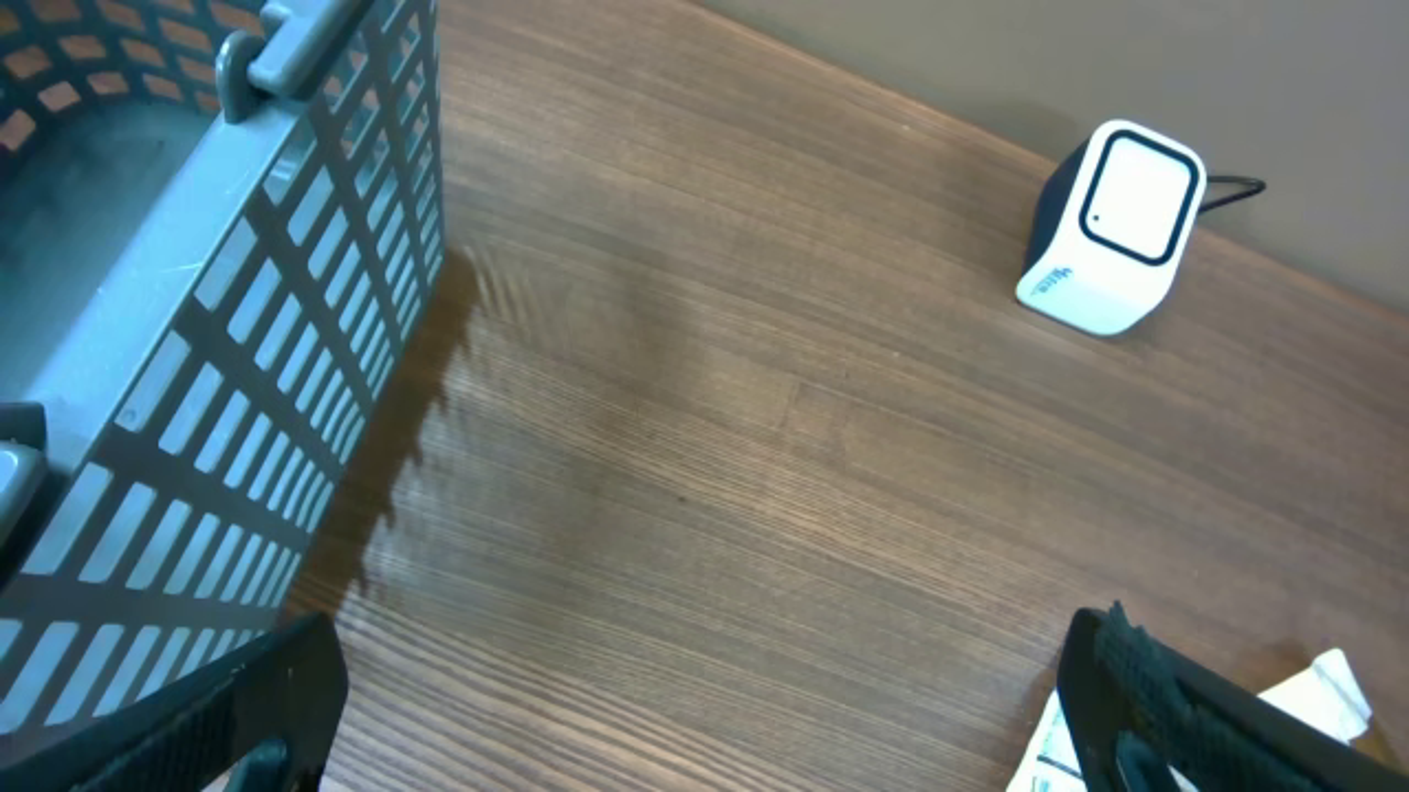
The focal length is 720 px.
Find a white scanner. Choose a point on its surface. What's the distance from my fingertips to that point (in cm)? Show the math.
Where the fingertips would meet: at (698, 650), depth ≈ 9.5 cm
White scanner: at (1123, 194), depth ≈ 48.7 cm
Forward = object depth − fingertip depth = 48.7 − 9.5 = 39.2 cm
Right of the fingertips ≈ 28.8 cm
Down from the fingertips ≈ -17.3 cm
Distance = √(forward² + right² + down²) = √(39.2² + 28.8² + (-17.3)²) = 51.6 cm
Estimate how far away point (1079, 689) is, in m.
0.091
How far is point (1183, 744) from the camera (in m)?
0.071
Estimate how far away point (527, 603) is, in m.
0.396
